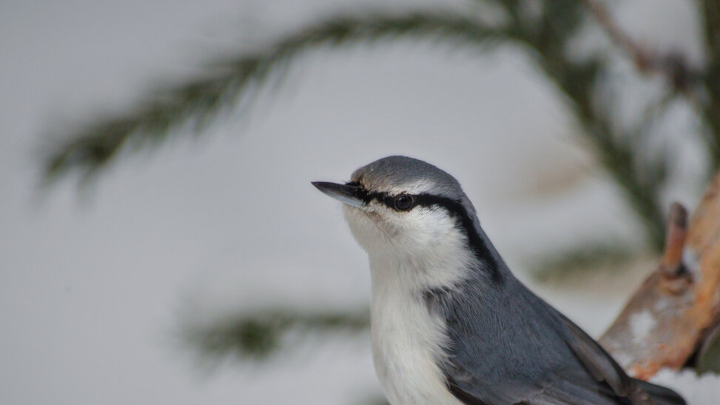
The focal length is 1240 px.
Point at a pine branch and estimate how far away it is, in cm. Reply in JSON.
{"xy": [243, 83], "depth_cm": 48.1}
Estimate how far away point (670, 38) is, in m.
0.539
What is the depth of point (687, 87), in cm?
52.8
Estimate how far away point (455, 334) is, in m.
0.421
